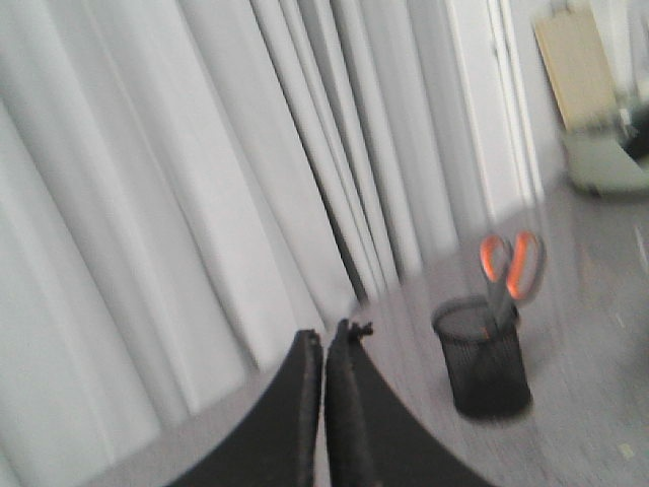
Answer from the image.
Distance from the bucket at column 484, row 354 to the point at column 459, row 371? Report lengths in millimeters. A rough figure will do.
36 millimeters
Give the depth of the bucket at column 484, row 354 relative to the camera. Report lengths in millimeters. A rough figure will do.
492 millimeters
Tell me the distance from the viewpoint to the beige board at column 574, row 62. Report lengths in millimeters. A rough figure will do.
1116 millimeters
Give me the range from the camera to the point at column 481, row 212. Report lengths in millimeters. A rough figure will do.
1050 millimeters
Is it more than 1600 millimeters from the camera to the point at column 565, row 254? Return a boolean.
False
The point at column 459, row 371 or the point at column 523, row 164: which one is farther away from the camera?
The point at column 523, row 164
Check whether the distance from the camera to the point at column 516, row 266 is below 900 millimeters. Return a boolean.
True
